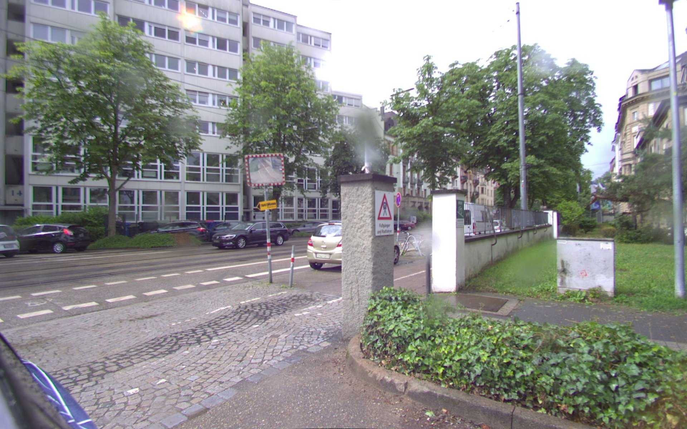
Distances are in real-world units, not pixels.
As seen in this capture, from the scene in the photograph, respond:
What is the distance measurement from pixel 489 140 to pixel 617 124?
44748 mm

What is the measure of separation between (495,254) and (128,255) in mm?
15901

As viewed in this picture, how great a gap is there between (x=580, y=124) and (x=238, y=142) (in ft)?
94.6

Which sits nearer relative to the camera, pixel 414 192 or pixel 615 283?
pixel 615 283

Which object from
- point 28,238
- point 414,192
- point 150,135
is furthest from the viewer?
point 414,192

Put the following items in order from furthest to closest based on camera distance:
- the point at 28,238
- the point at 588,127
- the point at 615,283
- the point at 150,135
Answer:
the point at 588,127 > the point at 150,135 > the point at 28,238 > the point at 615,283

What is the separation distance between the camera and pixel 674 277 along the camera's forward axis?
23.8ft

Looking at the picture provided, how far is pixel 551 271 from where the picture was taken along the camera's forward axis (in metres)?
7.91

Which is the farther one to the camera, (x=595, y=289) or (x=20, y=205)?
(x=20, y=205)

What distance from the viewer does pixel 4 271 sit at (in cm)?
1120

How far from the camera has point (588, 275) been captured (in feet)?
19.2

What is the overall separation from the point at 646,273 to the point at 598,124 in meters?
27.4

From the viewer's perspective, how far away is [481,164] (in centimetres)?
3715

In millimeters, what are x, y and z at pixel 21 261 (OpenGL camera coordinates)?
(-12651, -1888, -14263)

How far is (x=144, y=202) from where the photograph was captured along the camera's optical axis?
32.3 meters

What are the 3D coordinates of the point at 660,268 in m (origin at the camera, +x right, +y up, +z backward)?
(8.07, -1.34, -8.95)

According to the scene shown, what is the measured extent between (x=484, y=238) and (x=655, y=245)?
42.7ft

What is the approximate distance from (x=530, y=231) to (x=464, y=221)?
343 inches

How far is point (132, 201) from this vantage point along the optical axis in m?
31.8

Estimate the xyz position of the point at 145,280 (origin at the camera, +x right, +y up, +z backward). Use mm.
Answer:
(-5132, -1743, -9499)

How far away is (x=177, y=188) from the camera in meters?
33.4

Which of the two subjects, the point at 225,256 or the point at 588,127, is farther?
the point at 588,127

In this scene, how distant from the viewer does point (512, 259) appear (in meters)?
10.8
